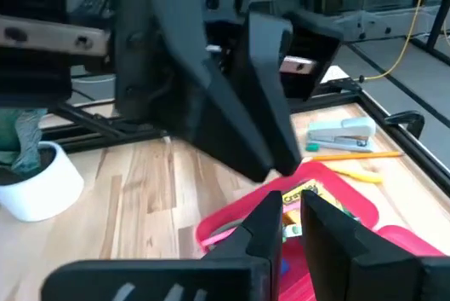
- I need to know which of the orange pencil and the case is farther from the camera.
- The orange pencil
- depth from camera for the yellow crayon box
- 392 mm
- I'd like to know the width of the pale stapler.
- 49 mm
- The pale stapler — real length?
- 117 mm
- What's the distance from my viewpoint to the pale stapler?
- 490 mm
